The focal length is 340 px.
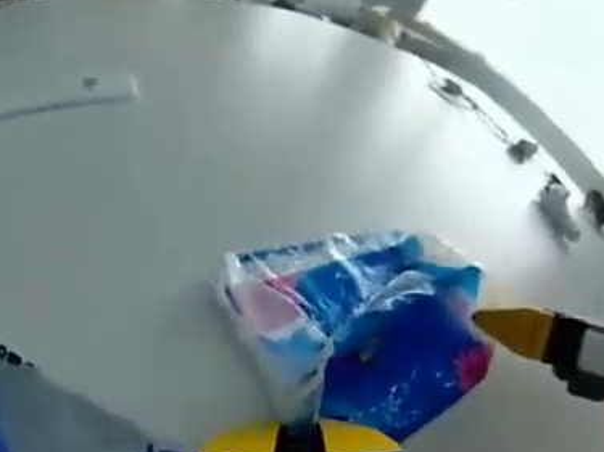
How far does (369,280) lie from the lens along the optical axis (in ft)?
0.591

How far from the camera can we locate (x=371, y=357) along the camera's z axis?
0.135 meters

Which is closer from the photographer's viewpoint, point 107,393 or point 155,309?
point 107,393

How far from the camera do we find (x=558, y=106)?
151.4 cm

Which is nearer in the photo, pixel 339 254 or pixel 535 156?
pixel 339 254

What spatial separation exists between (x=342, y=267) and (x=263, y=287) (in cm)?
5.2

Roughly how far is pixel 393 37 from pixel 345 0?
1.345 feet

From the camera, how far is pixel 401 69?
0.749 metres

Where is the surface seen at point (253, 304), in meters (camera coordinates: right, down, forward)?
(-0.019, 0.031, 0.134)

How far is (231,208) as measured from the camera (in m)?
0.190

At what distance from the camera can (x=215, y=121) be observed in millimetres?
250

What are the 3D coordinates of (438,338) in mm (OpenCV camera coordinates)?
(70, 55, 157)

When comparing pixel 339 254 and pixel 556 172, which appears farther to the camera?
pixel 556 172

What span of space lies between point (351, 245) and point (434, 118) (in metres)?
0.425

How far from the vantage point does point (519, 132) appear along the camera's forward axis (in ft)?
3.506

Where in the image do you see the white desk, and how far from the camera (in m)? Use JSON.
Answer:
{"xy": [144, 187], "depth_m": 0.176}

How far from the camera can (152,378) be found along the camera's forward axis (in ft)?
0.361

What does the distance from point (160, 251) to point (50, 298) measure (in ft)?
0.187
